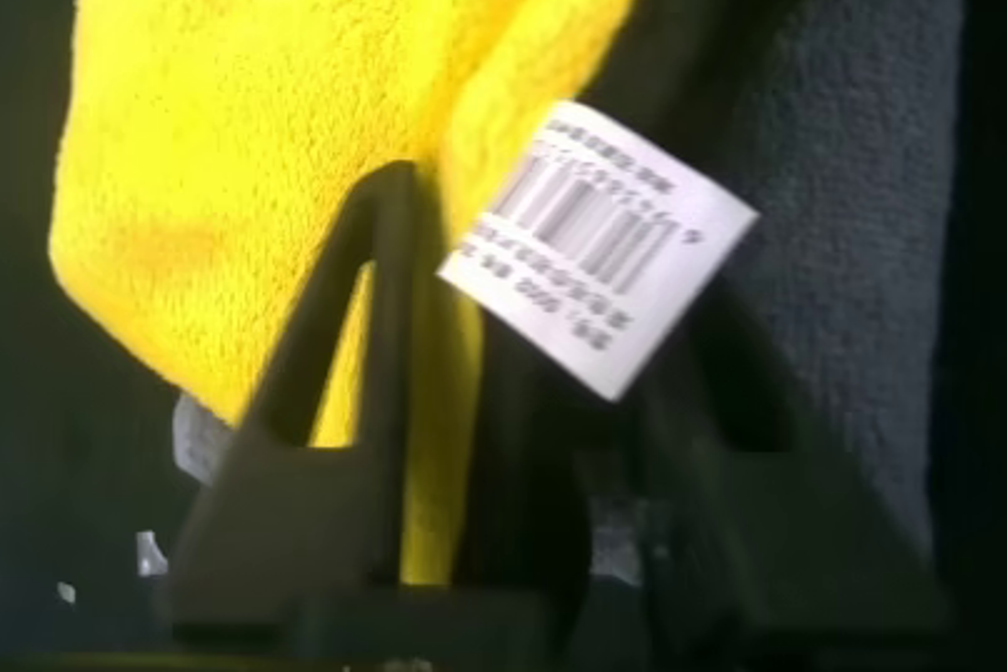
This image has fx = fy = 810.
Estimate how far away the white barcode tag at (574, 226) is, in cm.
8.2
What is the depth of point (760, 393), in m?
0.08
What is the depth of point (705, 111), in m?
0.09
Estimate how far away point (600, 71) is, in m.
0.09
